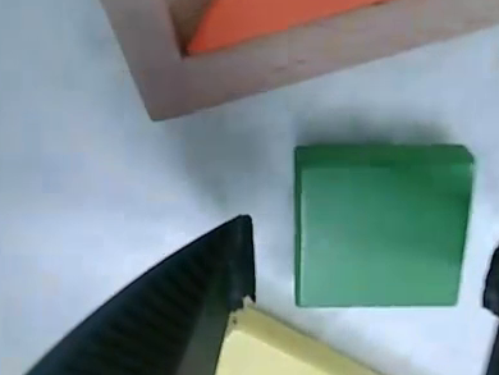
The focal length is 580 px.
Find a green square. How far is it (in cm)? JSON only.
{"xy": [383, 210], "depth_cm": 11.0}
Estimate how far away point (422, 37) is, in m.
0.103
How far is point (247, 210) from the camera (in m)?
0.122
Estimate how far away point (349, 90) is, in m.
0.114
